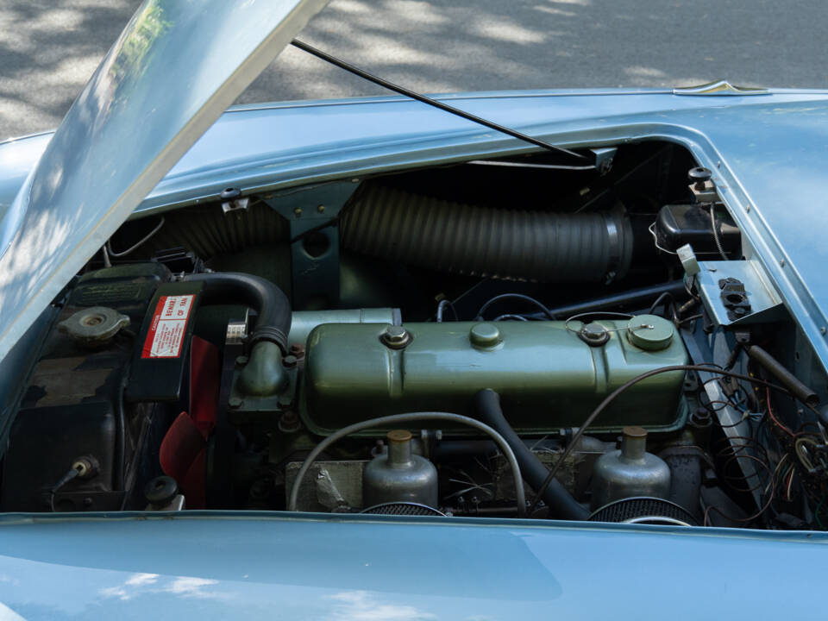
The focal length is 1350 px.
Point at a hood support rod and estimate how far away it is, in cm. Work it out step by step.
Position in the image: (441, 103)
Endpoints: (293, 44), (593, 166)
Size in pixels = √((593 − 293)² + (166 − 44)²) = 324 px
Actual size ≈ 43.3 cm
Distance from the camera = focal length × actual size ÷ size in pixels = 1350 × 43.3 ÷ 324 = 180.4 cm
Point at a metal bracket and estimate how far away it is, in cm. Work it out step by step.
Position in the image: (314, 240)
Endpoints: (313, 186), (316, 306)
Size in pixels = √((316 − 313)² + (306 − 186)²) = 120 px
Actual size ≈ 18.3 cm
Distance from the camera = focal length × actual size ÷ size in pixels = 1350 × 18.3 ÷ 120 = 205.9 cm
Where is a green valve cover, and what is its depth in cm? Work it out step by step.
Position in the image: (500, 364)
Endpoints: (306, 372), (681, 372)
Size in pixels = 681 − 306 = 375 px
Actual size ≈ 47.6 cm
Distance from the camera = focal length × actual size ÷ size in pixels = 1350 × 47.6 ÷ 375 = 171.4 cm
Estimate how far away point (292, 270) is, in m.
2.079
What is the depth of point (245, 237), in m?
2.062
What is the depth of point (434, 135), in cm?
207.1
